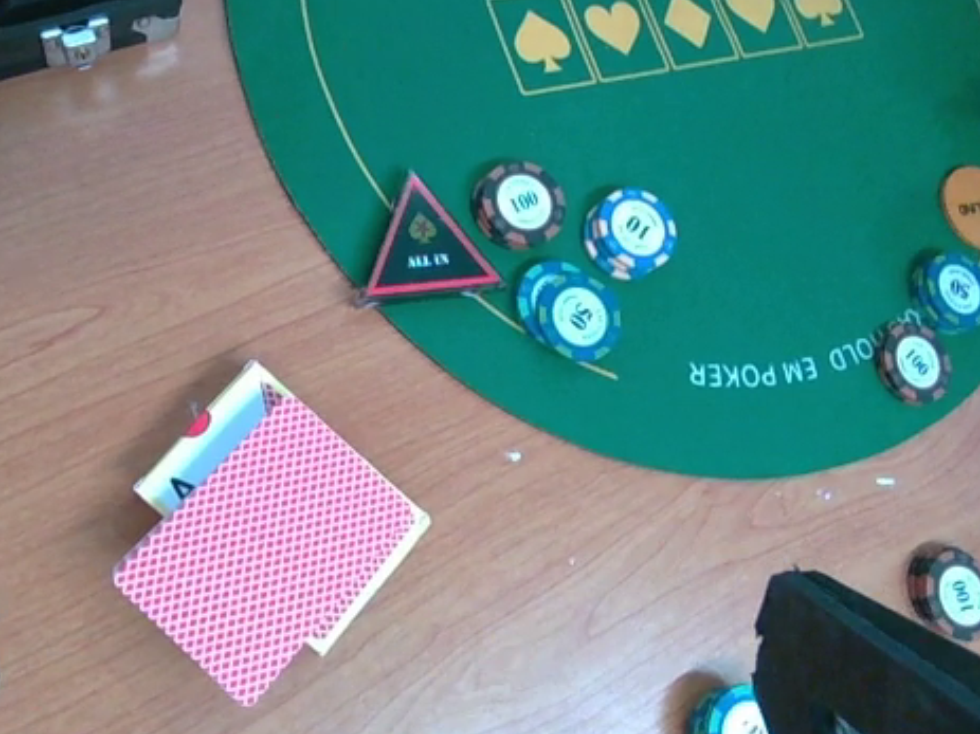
Query: If the red-backed cards @ <271, 546> and the orange disc swapped places, would the red-backed cards @ <271, 546> end up farther from the camera than it is now?
a: yes
b: no
Result: a: yes
Query: Which of the red-backed cards @ <271, 546> or the orange disc does not have the other one to its left, from the camera's view?
a: the red-backed cards
b: the orange disc
Result: a: the red-backed cards
Query: If you reflected this image in a mirror held along its side edge, would the reflection show the red-backed cards @ <271, 546> to the right or left of the orange disc?
a: right
b: left
Result: a: right
Query: If y increases upward from the bottom of the image, is the y of the red-backed cards @ <271, 546> minus the y of the orange disc positive or negative?
a: negative
b: positive
Result: a: negative
